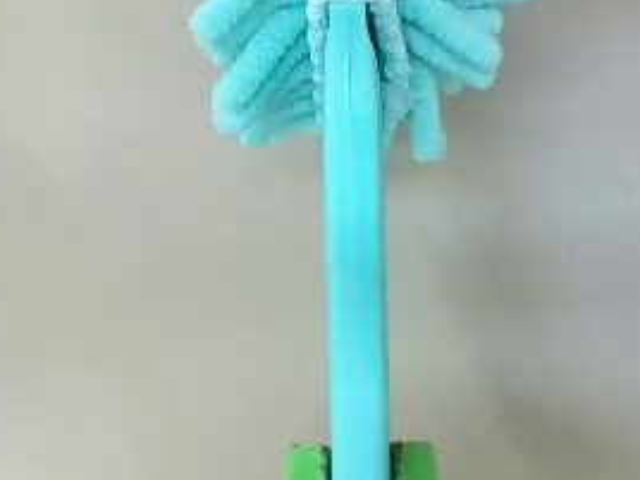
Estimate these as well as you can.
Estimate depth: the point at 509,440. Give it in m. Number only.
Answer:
0.286
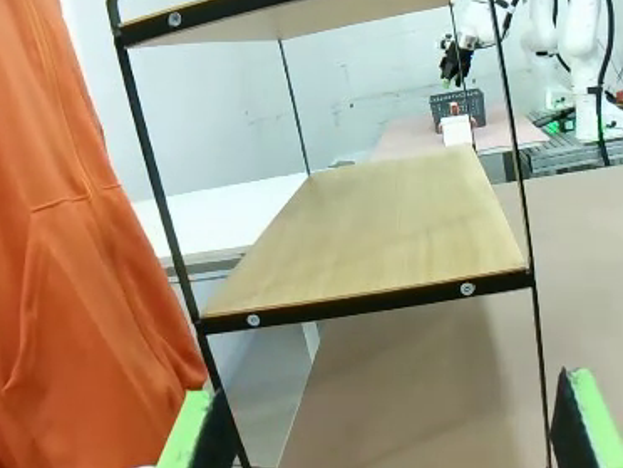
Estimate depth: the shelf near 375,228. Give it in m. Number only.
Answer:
0.453
